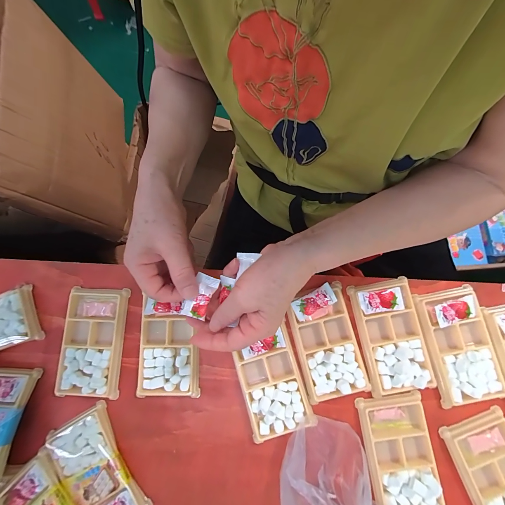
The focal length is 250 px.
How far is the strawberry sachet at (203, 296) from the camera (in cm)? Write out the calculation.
Endpoints: (207, 275), (189, 317)
True size ≈ 4.9 cm
Size in pixels = √((207 − 189)² + (317 − 275)²) = 46 px
Distance from the camera = focal length × true size ÷ size in pixels = 250 × 4.9 ÷ 46 = 26.6 cm
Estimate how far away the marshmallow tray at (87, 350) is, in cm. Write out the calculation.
Endpoints: (98, 288), (86, 396)
True size ≈ 14.3 cm
Size in pixels = √((98 − 86)² + (396 − 288)²) = 109 px
Distance from the camera = focal length × true size ÷ size in pixels = 250 × 14.3 ÷ 109 = 32.8 cm
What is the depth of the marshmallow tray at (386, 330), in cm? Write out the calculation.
Endpoints: (377, 282), (405, 391)
True size ≈ 14.2 cm
Size in pixels = √((405 − 377)² + (391 − 282)²) = 113 px
Distance from the camera = focal length × true size ÷ size in pixels = 250 × 14.2 ÷ 113 = 31.4 cm
